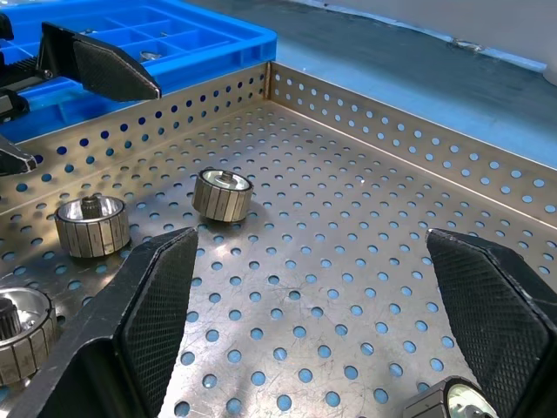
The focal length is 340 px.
- Shove the metal roller at (28,315) away from the shiny silver roller at (221,198): does it go right or left in this picture?
- left
- If a robot used the shiny silver roller at (221,198)'s position as its estimate of where the metal roller at (28,315) is, which way would that estimate be off in the image, left or right?
- right
- After turning the picture upside down, would the metal roller at (28,315) end up nearer the bottom edge than the shiny silver roller at (221,198)?
- no
